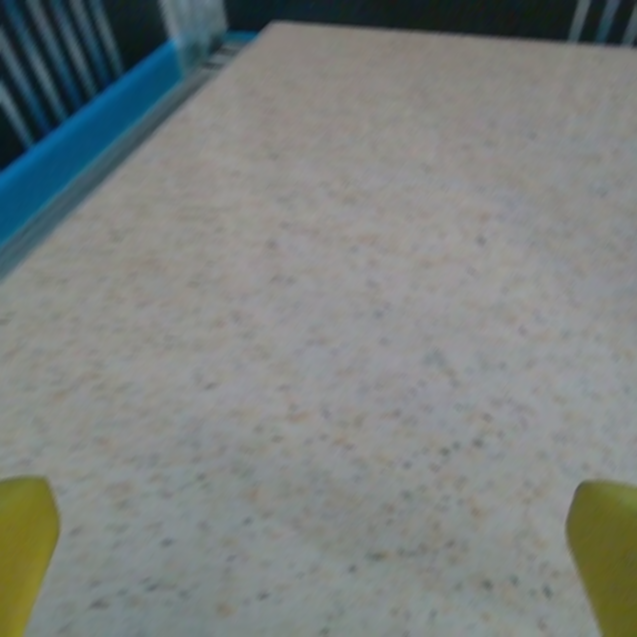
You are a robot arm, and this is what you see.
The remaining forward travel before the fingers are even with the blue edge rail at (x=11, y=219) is 28.1 cm.
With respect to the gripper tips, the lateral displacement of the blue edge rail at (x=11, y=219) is 21.1 cm to the left.
